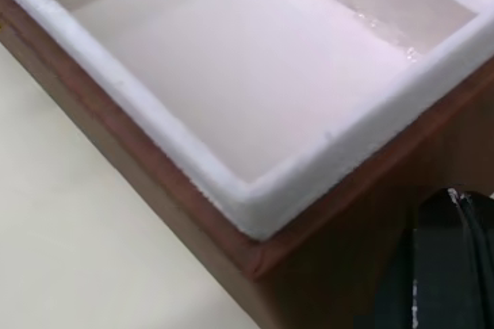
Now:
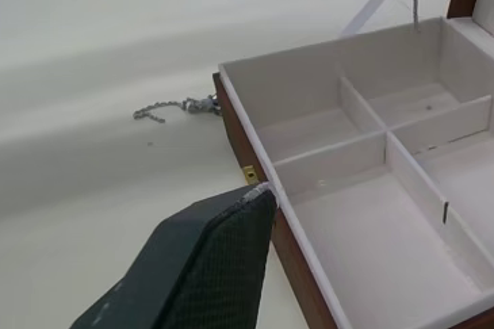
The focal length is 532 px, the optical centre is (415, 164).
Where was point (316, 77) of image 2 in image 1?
out of view
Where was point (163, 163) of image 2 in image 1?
out of view
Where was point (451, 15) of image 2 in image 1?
out of view
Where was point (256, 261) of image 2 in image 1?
on the gripper
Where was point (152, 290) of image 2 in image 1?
on the gripper
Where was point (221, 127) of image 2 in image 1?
out of view
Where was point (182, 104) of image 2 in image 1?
out of view
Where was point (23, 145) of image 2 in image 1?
out of view
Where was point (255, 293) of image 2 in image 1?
on the gripper
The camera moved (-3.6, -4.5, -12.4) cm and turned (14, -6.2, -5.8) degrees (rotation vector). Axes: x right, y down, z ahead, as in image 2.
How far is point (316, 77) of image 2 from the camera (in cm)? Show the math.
Same point in image 1: out of view, so can't triangulate
Depth ≈ 35.1 cm
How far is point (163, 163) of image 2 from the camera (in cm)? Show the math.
Same point in image 1: out of view, so can't triangulate
Depth ≈ 33.3 cm
